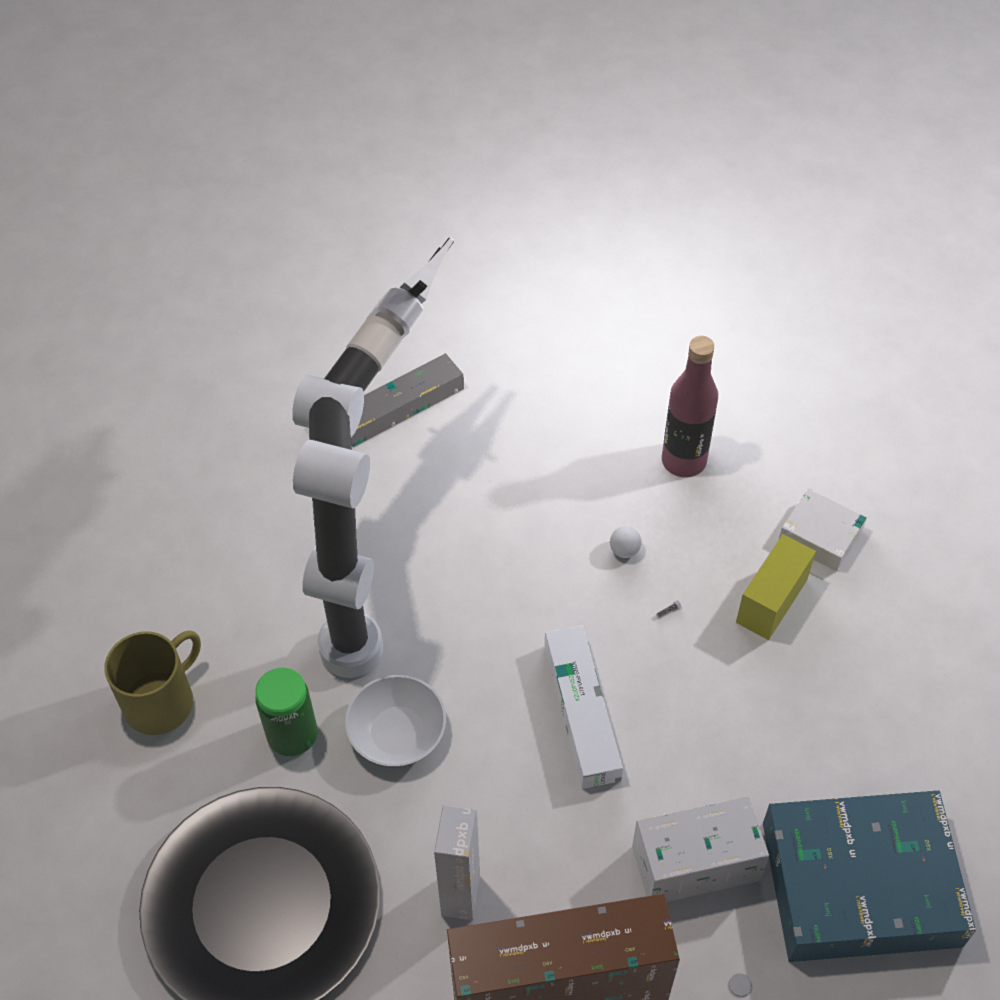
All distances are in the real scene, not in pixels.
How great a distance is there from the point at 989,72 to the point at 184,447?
140.2cm

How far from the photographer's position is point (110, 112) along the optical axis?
2.40m

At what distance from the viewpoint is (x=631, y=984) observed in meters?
1.39

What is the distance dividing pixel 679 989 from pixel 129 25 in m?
1.77

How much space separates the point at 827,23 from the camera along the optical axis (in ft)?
8.24

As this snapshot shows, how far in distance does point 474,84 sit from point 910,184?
2.276ft

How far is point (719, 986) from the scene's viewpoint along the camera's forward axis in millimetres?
1631

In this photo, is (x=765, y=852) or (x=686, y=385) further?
(x=686, y=385)

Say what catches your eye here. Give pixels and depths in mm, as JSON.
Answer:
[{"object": "mug", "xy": [146, 673], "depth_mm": 1837}, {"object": "ball", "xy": [625, 542], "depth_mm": 1904}]

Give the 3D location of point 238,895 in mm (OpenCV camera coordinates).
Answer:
(-287, 434, 1687)

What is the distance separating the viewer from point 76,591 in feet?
6.27

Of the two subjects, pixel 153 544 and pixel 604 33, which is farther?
pixel 604 33

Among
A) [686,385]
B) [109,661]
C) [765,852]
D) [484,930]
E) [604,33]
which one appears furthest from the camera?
[604,33]

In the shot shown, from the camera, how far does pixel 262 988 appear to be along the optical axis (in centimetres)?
162.3

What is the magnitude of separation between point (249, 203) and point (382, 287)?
0.27 m

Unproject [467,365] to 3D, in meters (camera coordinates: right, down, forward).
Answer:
(-0.045, -0.185, 2.112)

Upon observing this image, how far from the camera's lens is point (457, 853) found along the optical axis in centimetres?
152.2

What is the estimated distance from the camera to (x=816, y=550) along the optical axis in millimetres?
1912
